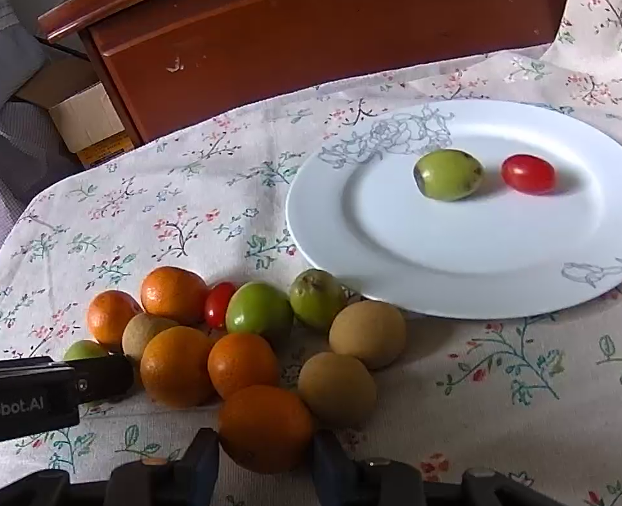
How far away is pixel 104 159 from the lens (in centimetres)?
58.4

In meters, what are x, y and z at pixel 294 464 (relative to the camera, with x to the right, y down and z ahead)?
(-0.004, 0.063, 0.134)

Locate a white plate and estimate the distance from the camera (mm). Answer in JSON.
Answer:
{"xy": [462, 256], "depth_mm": 217}

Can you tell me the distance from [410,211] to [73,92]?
0.570m

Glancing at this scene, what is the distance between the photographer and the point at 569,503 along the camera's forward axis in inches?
4.86

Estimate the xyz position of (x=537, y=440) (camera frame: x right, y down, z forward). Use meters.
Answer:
(0.080, 0.061, 0.144)

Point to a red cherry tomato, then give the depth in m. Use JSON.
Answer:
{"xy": [528, 174], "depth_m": 0.233}

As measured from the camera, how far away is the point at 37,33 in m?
0.703

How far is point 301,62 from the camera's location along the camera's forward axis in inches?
15.51

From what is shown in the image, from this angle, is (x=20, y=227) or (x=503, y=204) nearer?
(x=503, y=204)

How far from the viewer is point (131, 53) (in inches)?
14.80

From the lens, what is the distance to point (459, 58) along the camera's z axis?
15.19 inches

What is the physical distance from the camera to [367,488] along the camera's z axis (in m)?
0.091

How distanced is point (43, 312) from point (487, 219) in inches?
10.90

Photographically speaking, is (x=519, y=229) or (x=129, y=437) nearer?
(x=129, y=437)

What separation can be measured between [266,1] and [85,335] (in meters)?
0.290

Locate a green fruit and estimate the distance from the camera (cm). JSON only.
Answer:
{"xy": [449, 175], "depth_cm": 24.2}

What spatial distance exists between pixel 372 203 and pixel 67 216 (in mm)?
275

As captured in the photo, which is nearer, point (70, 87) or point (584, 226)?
point (584, 226)

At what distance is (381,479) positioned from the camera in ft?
0.289
